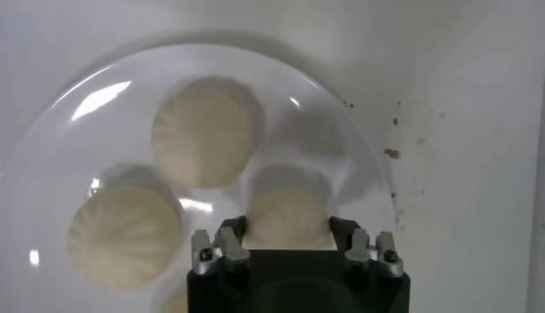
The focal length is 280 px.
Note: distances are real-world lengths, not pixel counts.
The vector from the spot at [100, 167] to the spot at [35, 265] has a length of 10 cm.
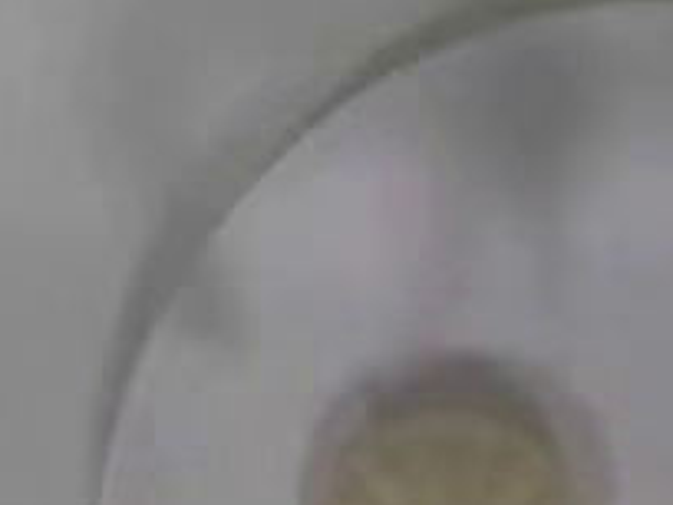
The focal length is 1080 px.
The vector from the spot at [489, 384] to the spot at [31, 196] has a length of 14 cm.
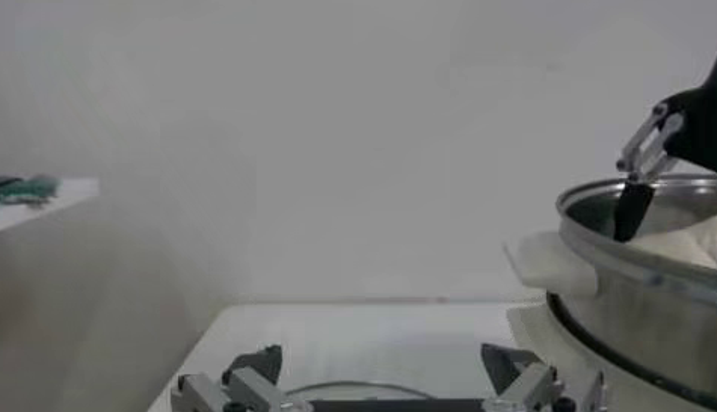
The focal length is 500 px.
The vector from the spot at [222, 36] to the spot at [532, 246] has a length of 49 cm.
